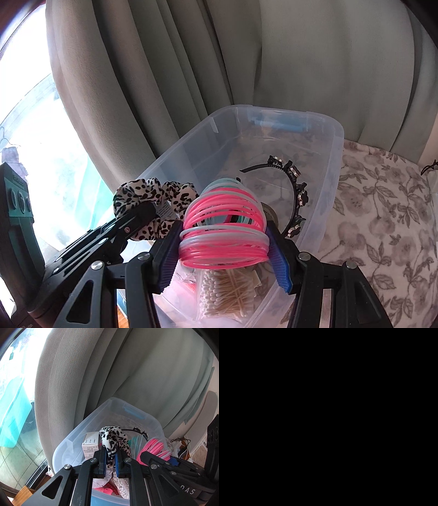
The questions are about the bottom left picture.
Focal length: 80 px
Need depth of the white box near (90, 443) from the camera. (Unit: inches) roughly 4.5 inches
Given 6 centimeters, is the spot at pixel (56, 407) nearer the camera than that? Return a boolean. false
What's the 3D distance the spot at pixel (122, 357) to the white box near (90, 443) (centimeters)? roughly 41.5 centimeters
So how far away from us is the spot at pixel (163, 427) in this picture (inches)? roughly 19.0 inches
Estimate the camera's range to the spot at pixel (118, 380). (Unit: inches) roughly 15.8 inches
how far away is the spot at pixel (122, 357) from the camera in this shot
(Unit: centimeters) roughly 32.4 centimeters
